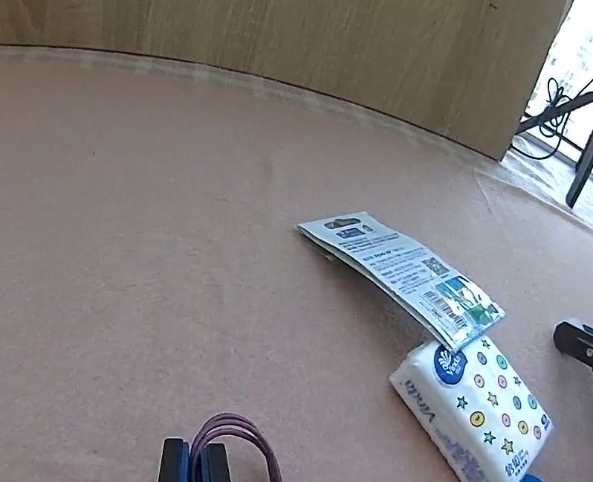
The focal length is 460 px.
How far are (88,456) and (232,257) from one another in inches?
4.63

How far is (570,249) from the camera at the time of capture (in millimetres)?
401

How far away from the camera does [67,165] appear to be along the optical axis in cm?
23.2

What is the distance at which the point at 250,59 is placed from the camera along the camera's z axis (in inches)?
15.22

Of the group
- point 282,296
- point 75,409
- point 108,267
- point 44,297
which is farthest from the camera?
point 282,296

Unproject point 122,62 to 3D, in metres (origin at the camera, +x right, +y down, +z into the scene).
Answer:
(-0.136, -0.156, 0.347)

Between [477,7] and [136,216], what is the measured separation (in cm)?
37.7

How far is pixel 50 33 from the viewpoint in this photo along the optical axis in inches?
13.26

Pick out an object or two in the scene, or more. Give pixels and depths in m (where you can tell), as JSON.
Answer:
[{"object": "tissue pack", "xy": [474, 422], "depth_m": 0.172}, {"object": "flat printed packet", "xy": [403, 277], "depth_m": 0.221}, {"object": "maroon hair tie", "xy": [270, 459]}]

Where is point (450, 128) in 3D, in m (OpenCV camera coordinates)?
(0.163, -0.120, 0.449)

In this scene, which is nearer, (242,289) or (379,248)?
(242,289)

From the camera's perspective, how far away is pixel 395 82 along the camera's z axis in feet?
1.37

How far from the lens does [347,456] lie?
0.548 feet

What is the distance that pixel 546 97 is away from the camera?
523 mm

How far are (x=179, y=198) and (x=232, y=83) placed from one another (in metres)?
0.17

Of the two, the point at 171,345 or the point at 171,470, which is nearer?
the point at 171,470

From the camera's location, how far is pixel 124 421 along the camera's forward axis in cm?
14.5

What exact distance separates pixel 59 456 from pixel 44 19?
0.37 m
